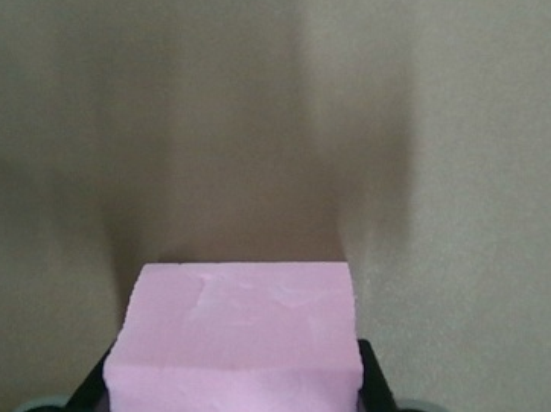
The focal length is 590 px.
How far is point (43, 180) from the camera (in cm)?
18.0
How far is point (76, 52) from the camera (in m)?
0.172
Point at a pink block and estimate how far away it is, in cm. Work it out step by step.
Position in the image: (235, 364)
Endpoints: (110, 393), (356, 393)
Size in pixels = 356 - 110 = 246 px
Physical size: about 5.5 cm
Distance = focal length * physical size / size in pixels = 590 * 5.5 / 246 = 13.2 cm
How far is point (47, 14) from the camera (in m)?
0.170
